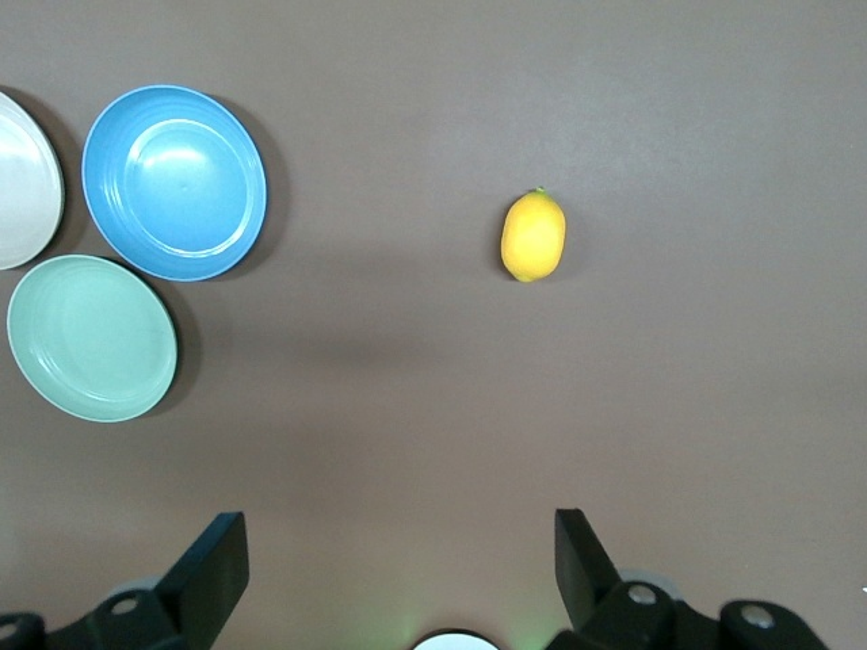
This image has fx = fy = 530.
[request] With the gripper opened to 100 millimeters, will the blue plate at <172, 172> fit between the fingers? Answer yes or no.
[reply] No.
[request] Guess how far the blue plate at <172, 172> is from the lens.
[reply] 563 millimeters.
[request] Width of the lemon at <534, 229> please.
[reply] 59 millimeters.
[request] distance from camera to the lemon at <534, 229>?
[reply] 499 millimeters.
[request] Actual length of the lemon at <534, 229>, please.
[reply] 91 millimeters.
